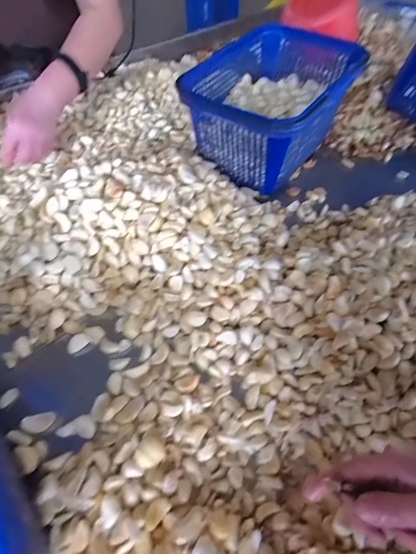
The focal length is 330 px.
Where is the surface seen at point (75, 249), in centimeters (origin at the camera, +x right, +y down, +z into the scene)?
(-19.1, -4.0, 47.5)

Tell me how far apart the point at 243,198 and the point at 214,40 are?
1.810ft

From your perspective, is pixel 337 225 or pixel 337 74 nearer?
pixel 337 225

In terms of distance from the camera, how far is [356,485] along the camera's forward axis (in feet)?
0.89

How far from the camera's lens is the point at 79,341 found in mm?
458

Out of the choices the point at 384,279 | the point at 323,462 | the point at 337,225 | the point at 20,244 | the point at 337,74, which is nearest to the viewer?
the point at 323,462

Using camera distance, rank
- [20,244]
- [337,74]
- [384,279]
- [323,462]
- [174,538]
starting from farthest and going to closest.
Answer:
1. [337,74]
2. [20,244]
3. [384,279]
4. [323,462]
5. [174,538]

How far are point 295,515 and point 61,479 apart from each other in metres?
0.26

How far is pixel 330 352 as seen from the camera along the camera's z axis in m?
0.44

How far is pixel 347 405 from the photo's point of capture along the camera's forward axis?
16.30 inches

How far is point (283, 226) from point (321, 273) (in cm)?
15.1

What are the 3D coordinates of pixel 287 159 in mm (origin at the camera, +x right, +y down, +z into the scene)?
(143, -212, 594)

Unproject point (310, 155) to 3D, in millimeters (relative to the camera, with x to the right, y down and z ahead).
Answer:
(217, -256, 695)

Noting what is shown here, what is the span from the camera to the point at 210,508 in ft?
1.15

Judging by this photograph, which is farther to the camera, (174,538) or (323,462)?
(323,462)

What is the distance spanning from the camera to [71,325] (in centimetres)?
47.4

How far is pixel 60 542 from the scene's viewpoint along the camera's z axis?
33.4 cm

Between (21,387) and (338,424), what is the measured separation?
1.446 ft

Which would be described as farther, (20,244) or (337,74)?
(337,74)

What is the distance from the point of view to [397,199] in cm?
61.5

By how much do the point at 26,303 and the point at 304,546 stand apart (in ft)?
1.47

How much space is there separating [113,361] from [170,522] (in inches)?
7.70

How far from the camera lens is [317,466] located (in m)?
0.39
